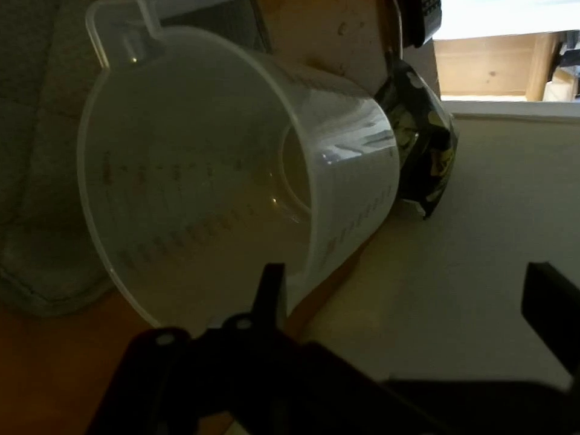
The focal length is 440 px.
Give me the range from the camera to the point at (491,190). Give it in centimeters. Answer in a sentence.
Measured from the camera, the point at (491,190) is 45.8 centimeters away.
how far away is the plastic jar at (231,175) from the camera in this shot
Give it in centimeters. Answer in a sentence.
The plastic jar at (231,175) is at a depth of 28.4 centimeters.
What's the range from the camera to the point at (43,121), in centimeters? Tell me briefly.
The point at (43,121) sits 20.5 centimeters from the camera.
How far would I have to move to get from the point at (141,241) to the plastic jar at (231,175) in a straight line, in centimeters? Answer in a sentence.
The real-world distance between the point at (141,241) and the plastic jar at (231,175) is approximately 7.0 centimeters.
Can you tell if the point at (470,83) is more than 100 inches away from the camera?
no
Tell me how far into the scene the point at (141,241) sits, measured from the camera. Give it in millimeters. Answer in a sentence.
The z-distance from the camera to the point at (141,241) is 246 millimeters.
